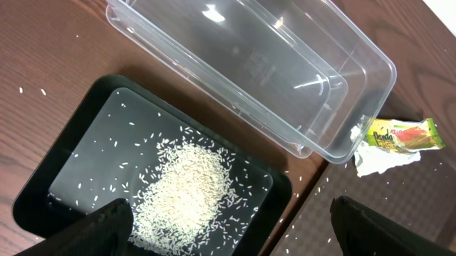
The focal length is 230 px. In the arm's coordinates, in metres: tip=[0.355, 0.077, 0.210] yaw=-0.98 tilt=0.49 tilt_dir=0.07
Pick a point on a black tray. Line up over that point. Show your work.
Black tray: at (83, 160)
Spot straight below the gripper: (186, 148)
Error right in the image: about -0.122 m
Error up in the image: about -0.012 m
Image right, in the arm's axes = (cos(yaw), sin(yaw)) = (cos(-0.98), sin(-0.98)) = (0.557, -0.830)
Image up, in the arm's axes = (-sin(yaw), cos(yaw)) = (0.830, 0.557)
Move = error right * image right + error up * image up = -0.122 * (0.557, -0.830) + (-0.012) * (0.830, 0.557) = (-0.078, 0.095) m
New position = tip + move = (0.355, 0.077) + (-0.078, 0.095) = (0.277, 0.172) m
Length of the move = sqrt((-0.078)^2 + 0.095^2) = 0.123 m
Lined up before moving (within 0.02 m)? 0.123 >= 0.02, so no
